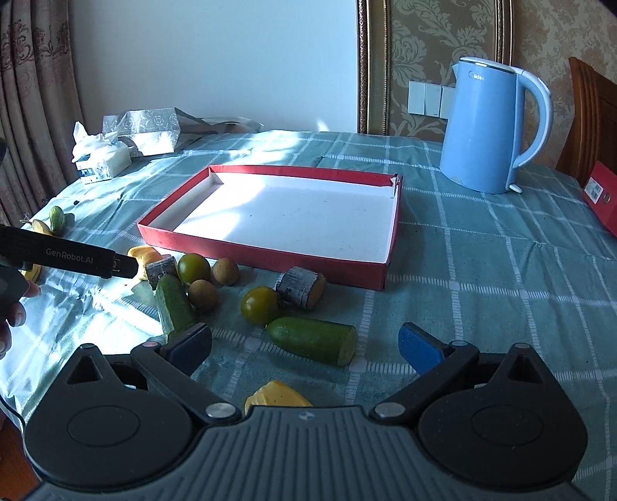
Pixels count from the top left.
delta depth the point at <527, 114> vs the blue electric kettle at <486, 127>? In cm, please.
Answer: 17.4 cm
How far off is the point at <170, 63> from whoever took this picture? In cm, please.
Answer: 75.1 cm
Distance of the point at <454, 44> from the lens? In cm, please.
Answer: 50.0 cm
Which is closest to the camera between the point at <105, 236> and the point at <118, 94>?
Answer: the point at <105, 236>
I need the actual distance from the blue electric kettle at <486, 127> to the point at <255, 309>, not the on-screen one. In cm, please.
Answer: 44.8 cm
